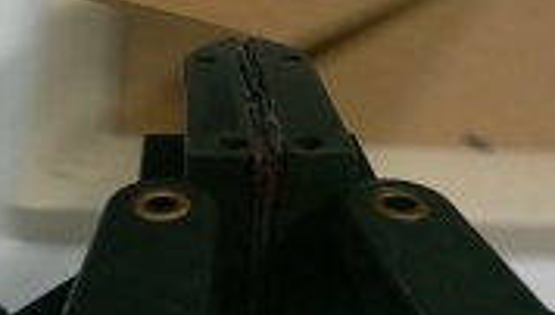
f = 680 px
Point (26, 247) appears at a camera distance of 18 cm.
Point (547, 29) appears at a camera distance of 26 cm.
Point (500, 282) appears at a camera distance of 7 cm.
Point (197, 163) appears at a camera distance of 8 cm.
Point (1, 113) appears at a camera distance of 20 cm.
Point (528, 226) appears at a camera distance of 21 cm.
